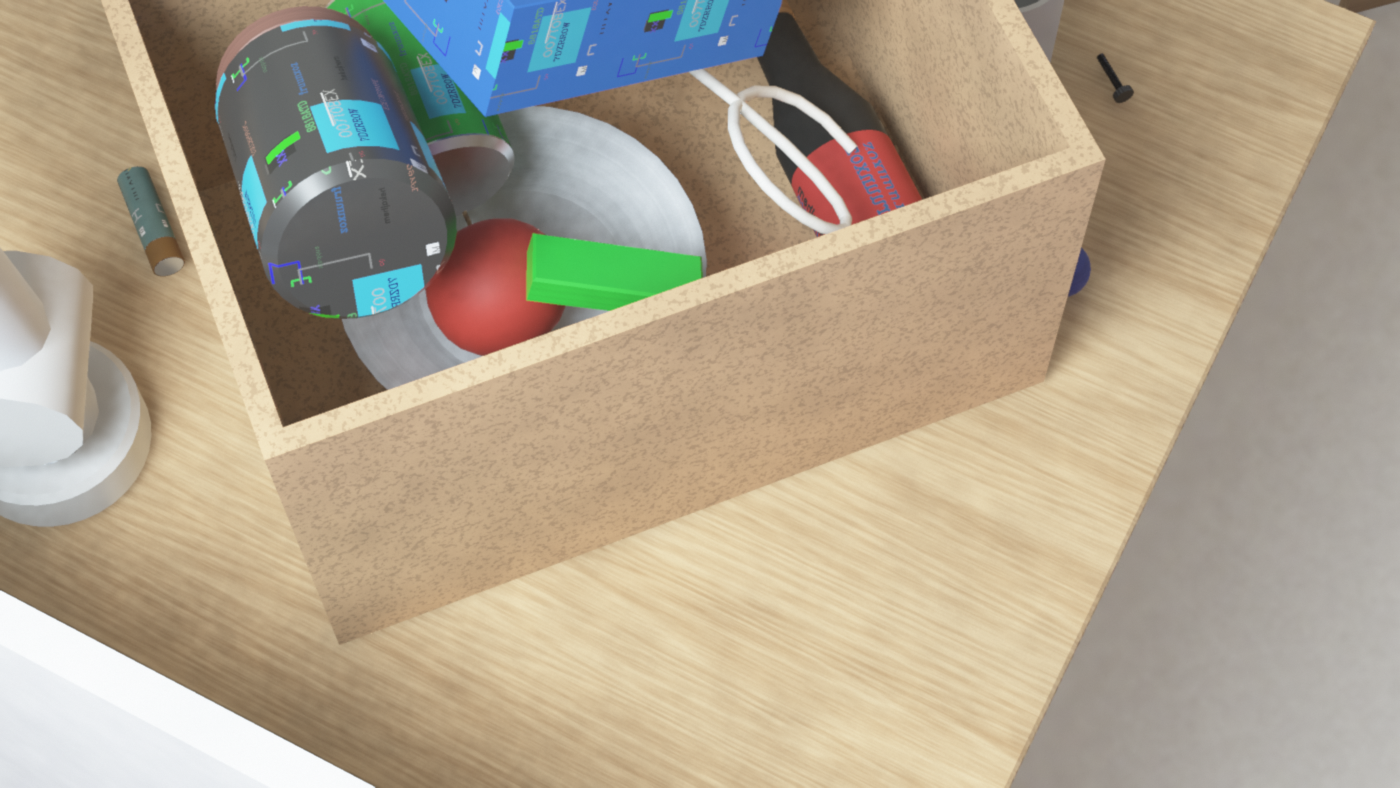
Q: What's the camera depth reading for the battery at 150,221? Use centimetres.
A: The battery at 150,221 sits about 127.4 cm away.
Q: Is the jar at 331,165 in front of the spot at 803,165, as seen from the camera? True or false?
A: true
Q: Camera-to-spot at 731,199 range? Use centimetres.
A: It's roughly 129.4 cm from the lens.
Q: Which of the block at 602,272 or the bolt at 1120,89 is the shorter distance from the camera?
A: The block is closest.
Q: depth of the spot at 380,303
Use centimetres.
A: Depth: 104.1 cm.
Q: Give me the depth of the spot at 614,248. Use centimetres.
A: About 112.1 cm.
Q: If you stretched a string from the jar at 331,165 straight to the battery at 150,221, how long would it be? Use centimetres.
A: About 31.8 cm apart.
